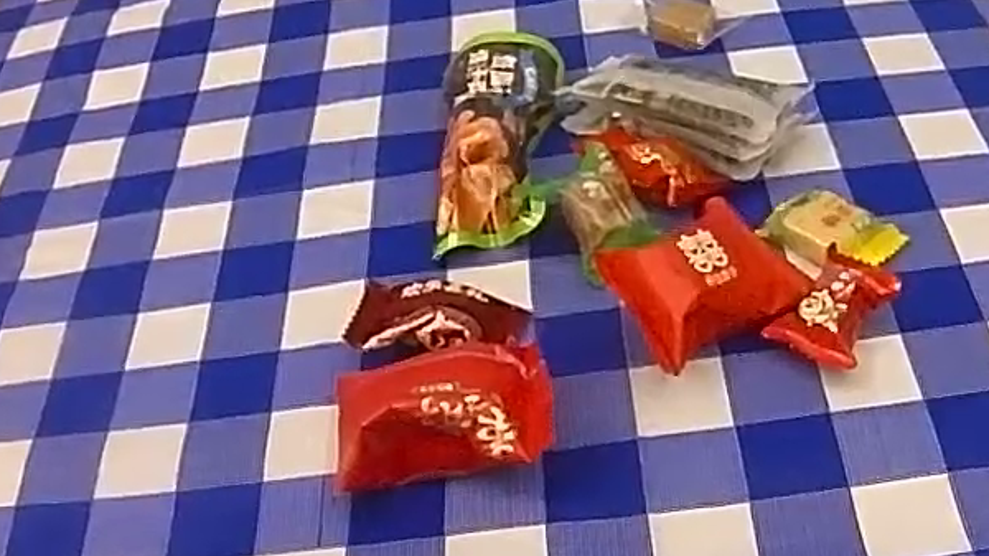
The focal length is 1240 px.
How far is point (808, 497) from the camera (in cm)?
34.2
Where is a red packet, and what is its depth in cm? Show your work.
Position in the image: (472, 405)
Opposite edges: (338, 429), (551, 394)
Size in pixels = sqrt((551 - 338)**2 + (429 - 394)**2) = 216 px
Real size ~ 6.1 cm
Depth = focal length * real size / size in pixels = 1240 * 6.1 / 216 = 35.0 cm
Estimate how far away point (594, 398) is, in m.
0.375
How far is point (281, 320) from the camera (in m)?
0.412
